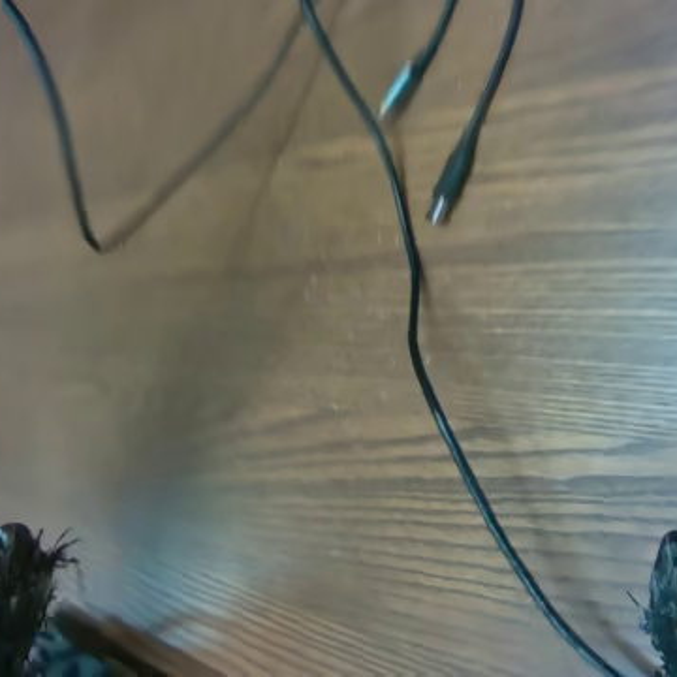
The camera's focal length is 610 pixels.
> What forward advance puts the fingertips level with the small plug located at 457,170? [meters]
Looks like 0.25 m.
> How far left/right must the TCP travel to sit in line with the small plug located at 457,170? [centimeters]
I'd say 5 cm to the right.
